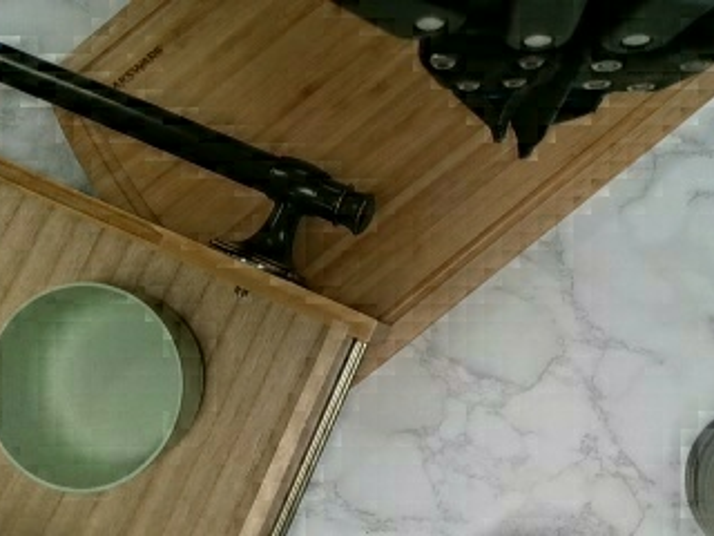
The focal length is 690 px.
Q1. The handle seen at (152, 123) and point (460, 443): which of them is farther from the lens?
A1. Point (460, 443).

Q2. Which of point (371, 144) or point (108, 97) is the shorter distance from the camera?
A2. Point (108, 97).

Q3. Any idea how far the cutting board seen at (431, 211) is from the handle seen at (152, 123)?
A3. 17.4 cm.

